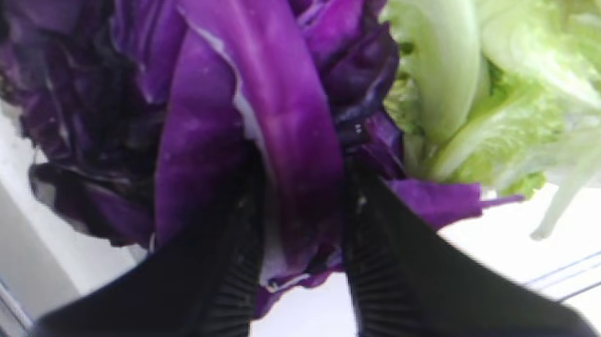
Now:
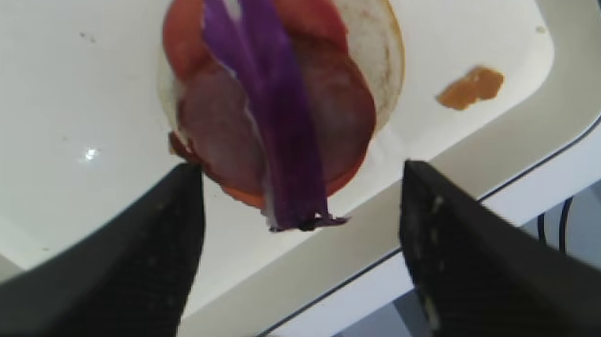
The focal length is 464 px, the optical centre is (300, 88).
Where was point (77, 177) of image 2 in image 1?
out of view
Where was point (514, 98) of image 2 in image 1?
out of view
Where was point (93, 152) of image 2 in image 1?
out of view
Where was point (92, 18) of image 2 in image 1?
out of view
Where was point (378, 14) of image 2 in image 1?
out of view
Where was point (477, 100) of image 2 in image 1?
out of view
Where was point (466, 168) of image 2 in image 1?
out of view
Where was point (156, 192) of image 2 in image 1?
on the gripper
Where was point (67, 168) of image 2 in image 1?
out of view
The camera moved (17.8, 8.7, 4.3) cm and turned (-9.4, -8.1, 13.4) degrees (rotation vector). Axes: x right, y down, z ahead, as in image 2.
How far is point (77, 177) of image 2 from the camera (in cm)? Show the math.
In image 1: out of view, so can't triangulate
Estimated depth ≈ 18.5 cm
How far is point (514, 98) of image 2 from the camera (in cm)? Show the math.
In image 1: out of view, so can't triangulate
Estimated depth ≈ 19.9 cm
